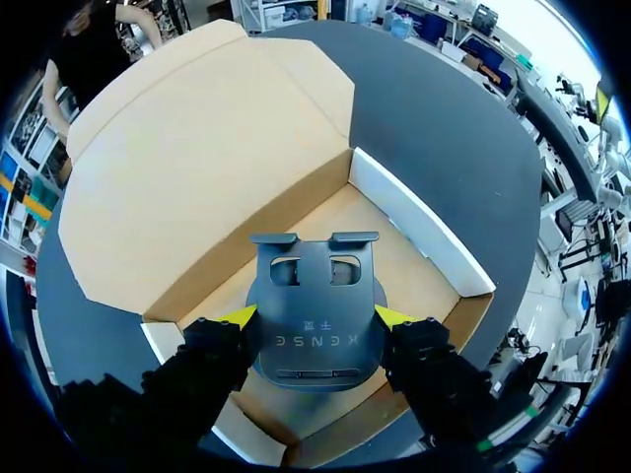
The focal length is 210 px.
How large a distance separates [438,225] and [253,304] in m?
0.113

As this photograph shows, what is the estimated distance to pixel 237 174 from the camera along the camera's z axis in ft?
0.353

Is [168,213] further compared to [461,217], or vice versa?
[461,217]

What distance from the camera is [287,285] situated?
99 millimetres

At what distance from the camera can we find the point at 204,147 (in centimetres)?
10.1

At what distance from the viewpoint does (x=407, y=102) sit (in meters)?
0.210

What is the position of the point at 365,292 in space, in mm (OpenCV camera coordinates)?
(23, 29, 93)

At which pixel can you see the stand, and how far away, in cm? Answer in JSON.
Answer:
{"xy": [314, 296], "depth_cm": 9.3}

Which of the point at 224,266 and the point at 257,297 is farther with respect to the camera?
the point at 224,266

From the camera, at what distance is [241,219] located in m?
0.110

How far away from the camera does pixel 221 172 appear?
10.4 centimetres

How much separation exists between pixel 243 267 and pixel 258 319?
0.058m

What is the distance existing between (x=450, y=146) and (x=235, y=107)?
8.59 inches

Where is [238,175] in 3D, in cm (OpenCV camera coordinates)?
(-4.4, -3.1, 10.8)

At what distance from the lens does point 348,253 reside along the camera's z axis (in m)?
0.099

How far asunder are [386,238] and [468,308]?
0.275ft

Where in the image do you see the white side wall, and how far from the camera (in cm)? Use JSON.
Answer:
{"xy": [414, 222], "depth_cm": 12.7}

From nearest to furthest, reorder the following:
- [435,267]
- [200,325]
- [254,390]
[200,325]
[254,390]
[435,267]

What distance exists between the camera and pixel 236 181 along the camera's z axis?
0.108 m
